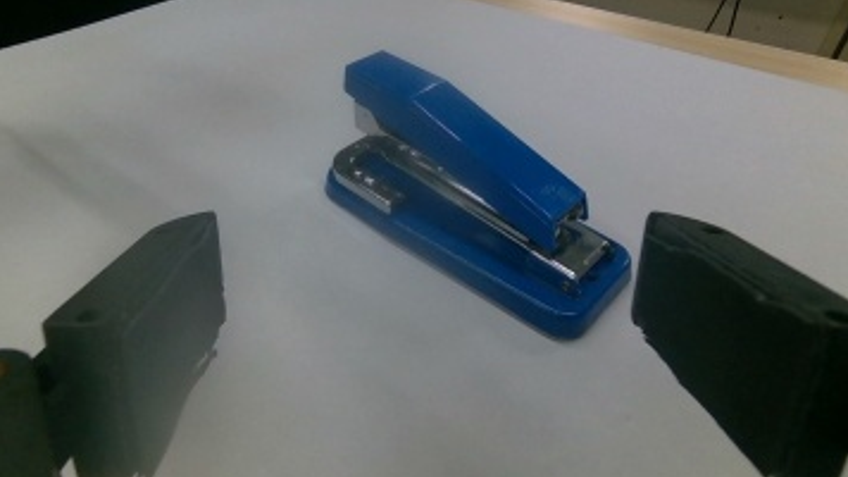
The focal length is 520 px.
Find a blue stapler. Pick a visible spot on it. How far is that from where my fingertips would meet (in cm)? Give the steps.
Where the fingertips would meet: at (421, 234), depth ≈ 11.2 cm
Blue stapler: at (441, 180), depth ≈ 20.9 cm
Forward = object depth − fingertip depth = 20.9 − 11.2 = 9.7 cm
Right of the fingertips ≈ 1.6 cm
Down from the fingertips ≈ -1.6 cm
Distance = √(forward² + right² + down²) = √(9.7² + 1.6² + (-1.6)²) = 10.0 cm
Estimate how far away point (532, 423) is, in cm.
15.6
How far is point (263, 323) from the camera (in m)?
0.191
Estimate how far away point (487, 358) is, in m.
0.174
